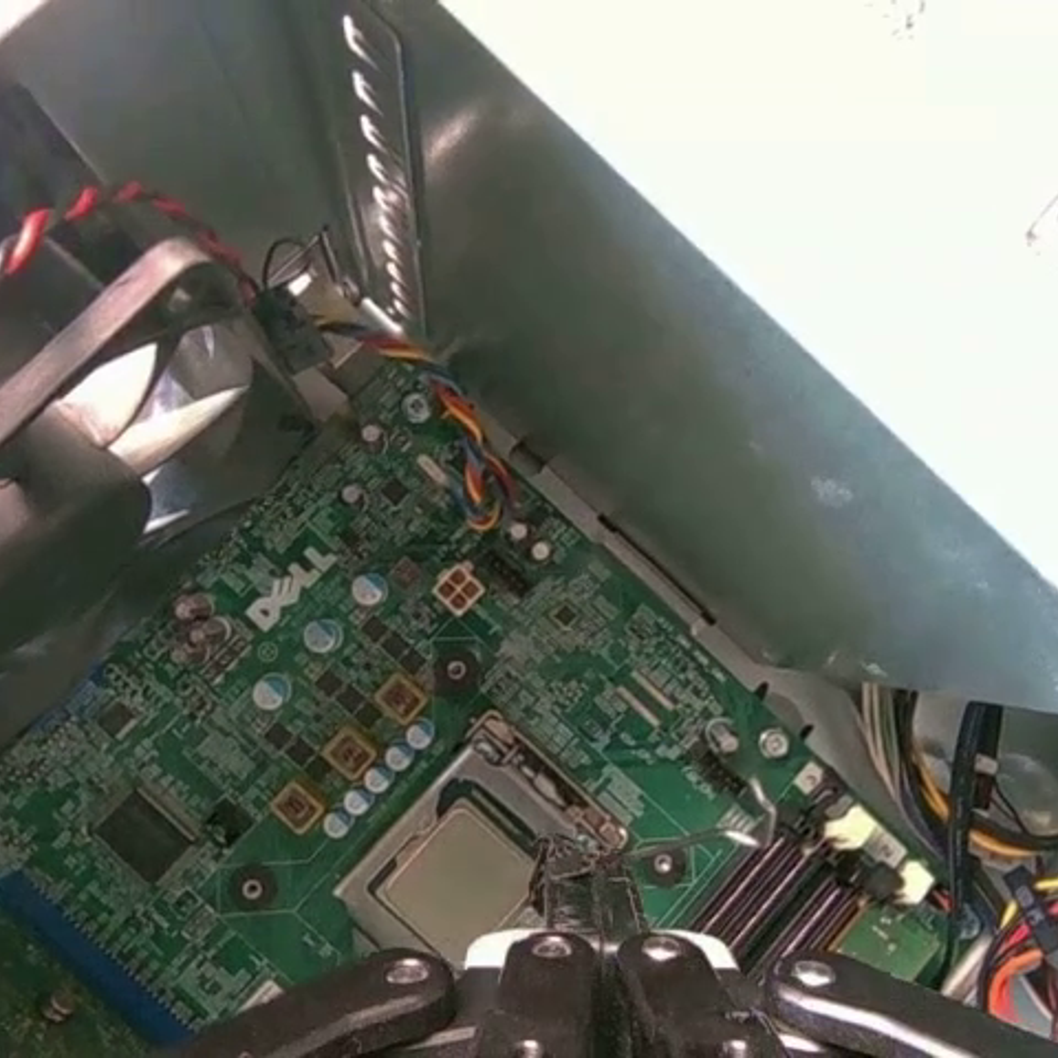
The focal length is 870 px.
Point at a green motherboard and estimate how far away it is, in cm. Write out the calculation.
Position in the image: (188, 827)
Endpoints: (136, 1004), (619, 562)
Size in pixels = √((619 - 136)² + (1004 - 562)²) = 655 px
Physical size ≈ 16.6 cm
Distance from the camera = focal length × physical size / size in pixels = 870 × 16.6 / 655 = 22.0 cm
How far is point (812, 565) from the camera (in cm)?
15.4
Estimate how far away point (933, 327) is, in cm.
10.0
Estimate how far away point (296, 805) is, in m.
0.219
